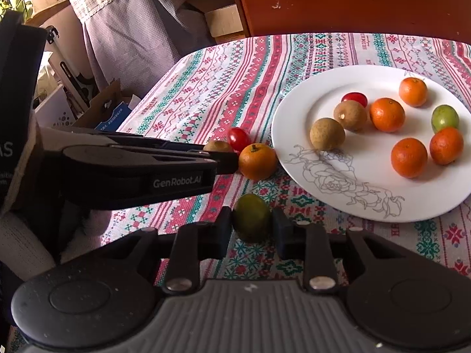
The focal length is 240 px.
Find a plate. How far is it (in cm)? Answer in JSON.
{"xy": [356, 179], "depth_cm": 16.8}
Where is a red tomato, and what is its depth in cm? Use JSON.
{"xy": [239, 140], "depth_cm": 22.0}
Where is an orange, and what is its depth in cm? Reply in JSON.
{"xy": [387, 113], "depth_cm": 18.0}
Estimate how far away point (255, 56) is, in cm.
36.4
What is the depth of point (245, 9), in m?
0.37
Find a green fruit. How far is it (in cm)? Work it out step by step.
Pixel: (250, 219)
Opposite edges: (251, 193), (251, 243)
Size in pixels = 243 - 193 = 50 px
Physical size: about 2.8 cm
Depth = focal length * physical size / size in pixels = 240 * 2.8 / 50 = 13.4 cm
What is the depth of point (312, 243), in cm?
8.0
